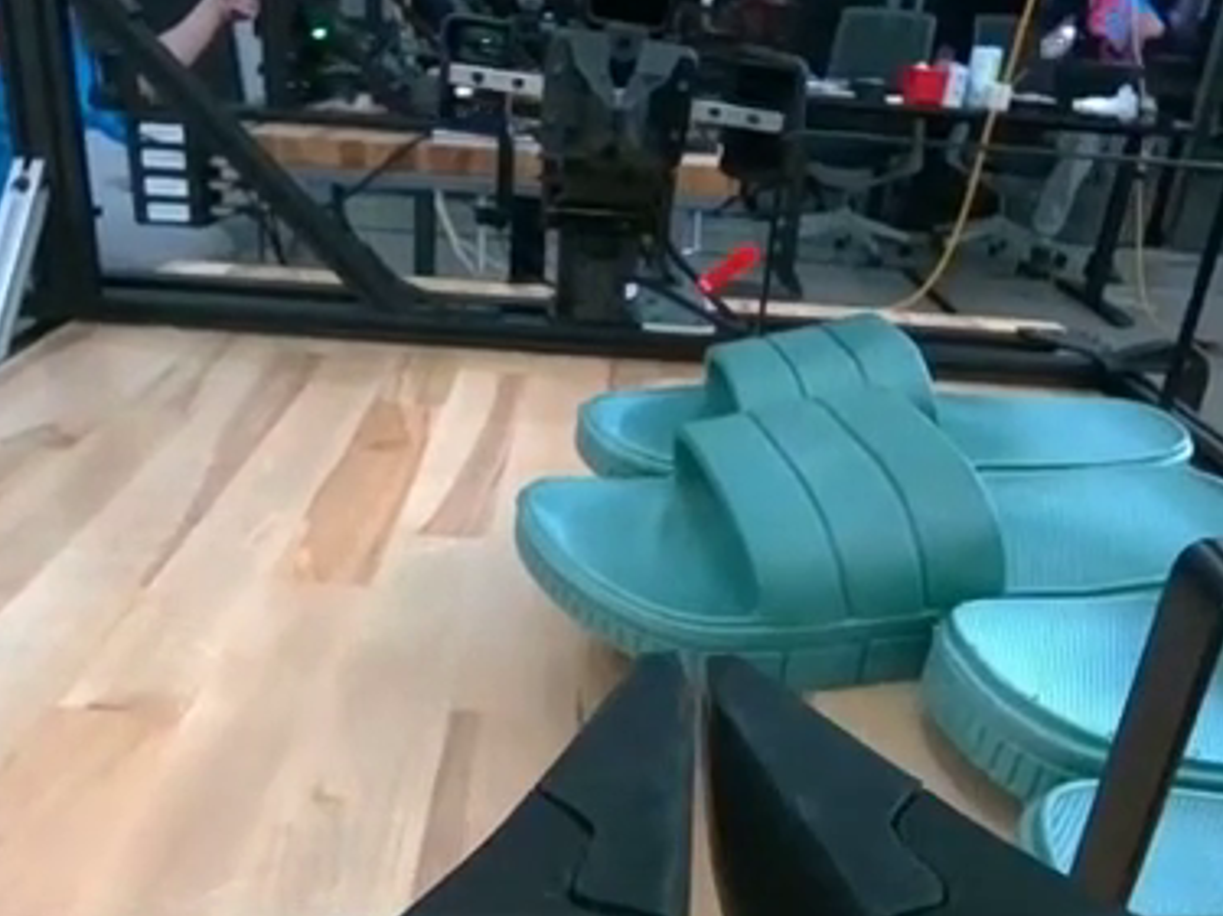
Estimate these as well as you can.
Question: Is the ribbed strap located at 843,487 small enough across to fit a 170 millimetres opening? Return JSON.
Answer: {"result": true}

Question: Tell me how far into the scene the ribbed strap located at 843,487 sits, measured from the camera. Report lengths in mm. Return JSON.
Answer: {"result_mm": 349}

Question: The teal slide located at 787,555 — depth? Report lengths in mm. Return JSON.
Answer: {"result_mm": 336}

